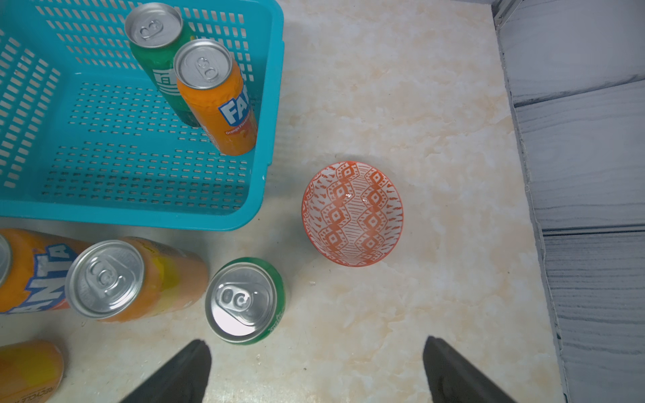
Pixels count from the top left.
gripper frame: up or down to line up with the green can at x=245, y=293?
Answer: down
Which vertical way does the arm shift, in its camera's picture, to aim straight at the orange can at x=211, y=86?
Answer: up
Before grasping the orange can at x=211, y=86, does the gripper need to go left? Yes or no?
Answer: Yes
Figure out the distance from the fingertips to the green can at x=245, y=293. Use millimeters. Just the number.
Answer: 97
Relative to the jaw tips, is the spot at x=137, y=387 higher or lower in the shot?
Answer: Lower
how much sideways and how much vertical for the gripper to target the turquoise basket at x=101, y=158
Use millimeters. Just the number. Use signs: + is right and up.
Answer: -293, 15
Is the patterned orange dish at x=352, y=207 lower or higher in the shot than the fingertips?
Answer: Higher
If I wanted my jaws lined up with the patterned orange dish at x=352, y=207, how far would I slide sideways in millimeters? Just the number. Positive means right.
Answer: 44
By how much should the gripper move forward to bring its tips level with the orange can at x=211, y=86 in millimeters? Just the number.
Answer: 171
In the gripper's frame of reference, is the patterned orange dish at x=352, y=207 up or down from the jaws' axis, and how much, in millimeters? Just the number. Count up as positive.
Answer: -39
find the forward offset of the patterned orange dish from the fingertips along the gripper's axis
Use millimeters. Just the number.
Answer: 208
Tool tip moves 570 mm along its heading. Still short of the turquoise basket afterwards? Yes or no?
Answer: No
